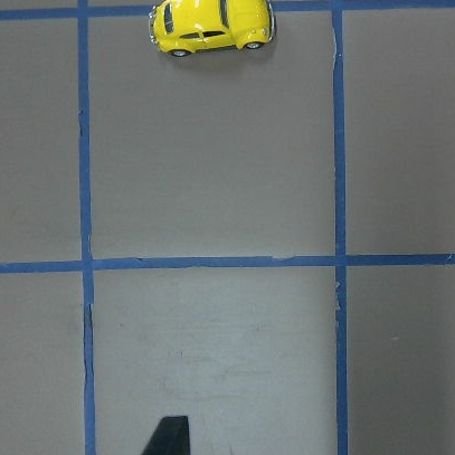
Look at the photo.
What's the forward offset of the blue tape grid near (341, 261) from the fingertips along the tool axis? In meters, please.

Around 0.332 m

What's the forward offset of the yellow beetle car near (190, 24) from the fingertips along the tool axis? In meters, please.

Around 0.317 m

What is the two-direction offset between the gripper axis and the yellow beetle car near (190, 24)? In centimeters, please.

11.4 cm to the left, 21.4 cm up

